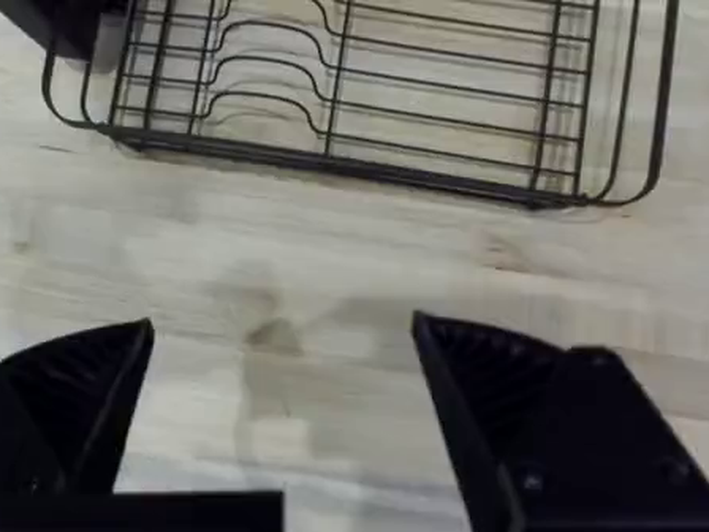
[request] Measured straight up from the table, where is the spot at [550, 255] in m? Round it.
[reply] 0.00
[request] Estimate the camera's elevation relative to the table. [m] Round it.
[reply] 0.46
